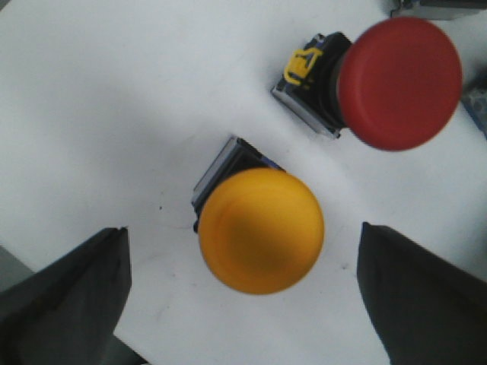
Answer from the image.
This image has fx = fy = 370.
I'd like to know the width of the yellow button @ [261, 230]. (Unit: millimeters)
38mm
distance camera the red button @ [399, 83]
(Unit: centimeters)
10.8cm
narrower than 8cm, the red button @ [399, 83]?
yes
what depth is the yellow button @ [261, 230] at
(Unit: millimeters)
110mm
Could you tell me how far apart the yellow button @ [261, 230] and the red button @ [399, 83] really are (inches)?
2.3in
